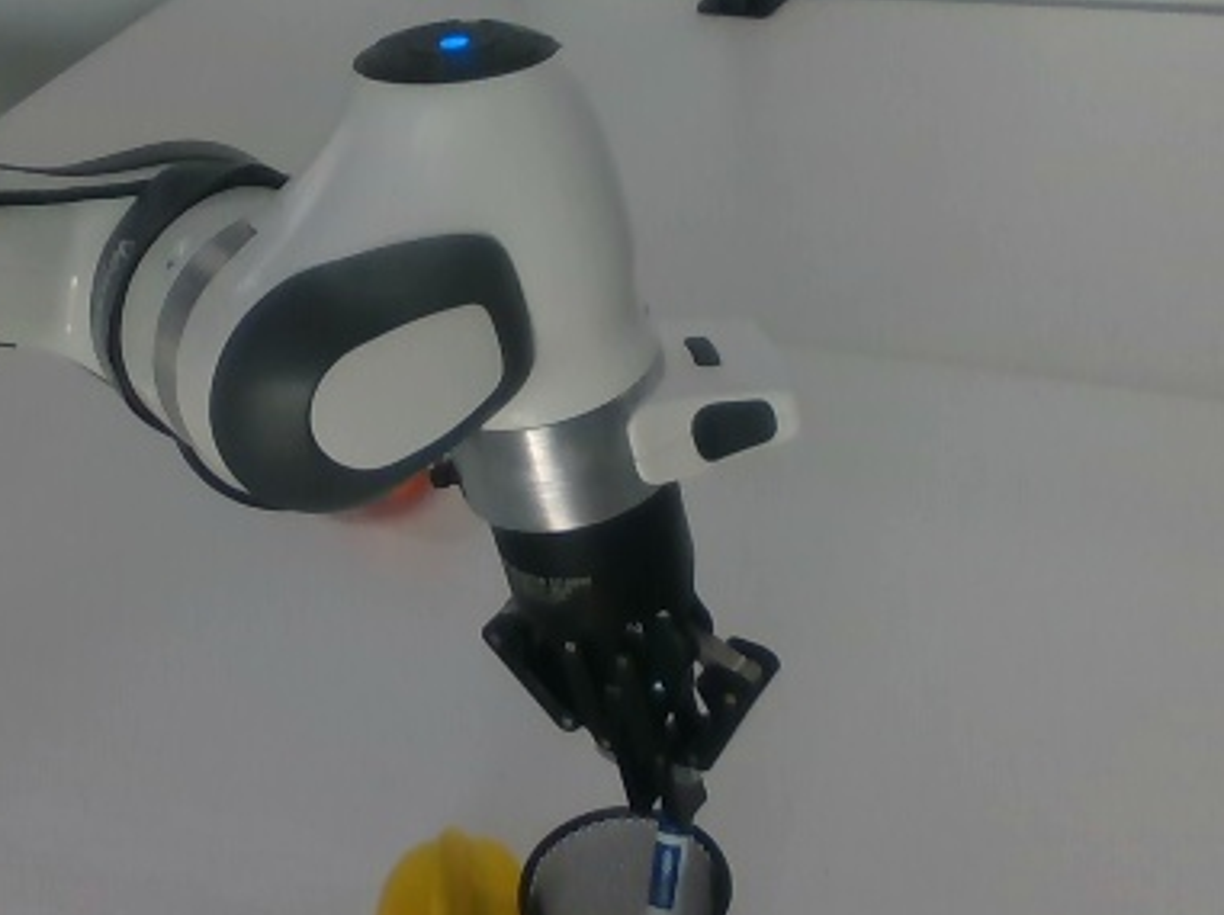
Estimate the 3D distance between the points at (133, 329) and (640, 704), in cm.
26.2
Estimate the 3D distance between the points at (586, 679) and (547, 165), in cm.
24.2
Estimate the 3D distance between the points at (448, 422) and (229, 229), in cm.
9.6
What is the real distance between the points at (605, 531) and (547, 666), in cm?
12.0
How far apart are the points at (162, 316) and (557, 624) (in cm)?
20.4
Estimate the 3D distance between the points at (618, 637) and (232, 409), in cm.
22.5
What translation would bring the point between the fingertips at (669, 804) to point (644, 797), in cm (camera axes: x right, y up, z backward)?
-1.1, 0.4, 0.4
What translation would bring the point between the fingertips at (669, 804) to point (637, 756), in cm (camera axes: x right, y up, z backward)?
-1.5, 2.3, 1.3
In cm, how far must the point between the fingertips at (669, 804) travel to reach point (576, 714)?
6.1
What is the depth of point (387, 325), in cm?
60.8
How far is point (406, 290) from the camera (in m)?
0.615
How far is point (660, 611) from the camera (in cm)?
74.0
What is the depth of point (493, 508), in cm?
71.3
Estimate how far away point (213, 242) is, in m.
0.638
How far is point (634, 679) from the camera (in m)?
0.764
